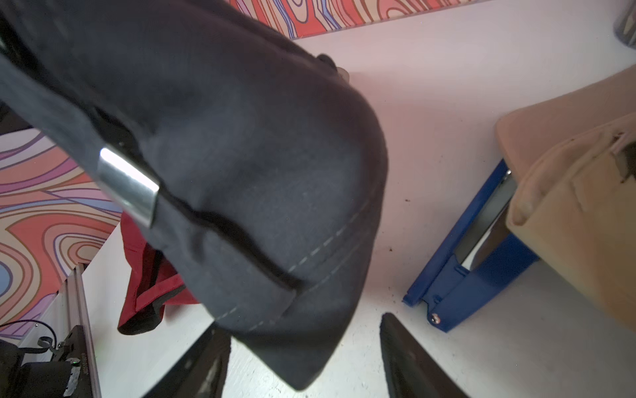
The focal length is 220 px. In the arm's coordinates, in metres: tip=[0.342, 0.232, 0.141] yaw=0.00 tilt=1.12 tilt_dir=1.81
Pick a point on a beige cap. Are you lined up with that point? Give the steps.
Beige cap: at (568, 206)
Going straight down, the gripper lands at: (375, 344)
Gap right in the image ≈ 0.121 m
Gap up in the image ≈ 0.048 m
Image right, in the arm's axes = (cos(yaw), sin(yaw)) = (cos(0.00), sin(0.00)) = (1.000, 0.000)
Image up, in the arm's axes = (-sin(yaw), cos(yaw)) = (0.000, 1.000)
Move = gap right × image right + gap up × image up = 0.121 × (1.000, 0.000) + 0.048 × (0.000, 1.000) = (0.121, 0.048) m
New position = tip + move = (0.342, 0.232) + (0.121, 0.048) = (0.463, 0.280) m
Distance to move = √(0.121² + 0.048²) = 0.130 m
Lined up (within 0.02 m)? 0.130 ≥ 0.02, so no
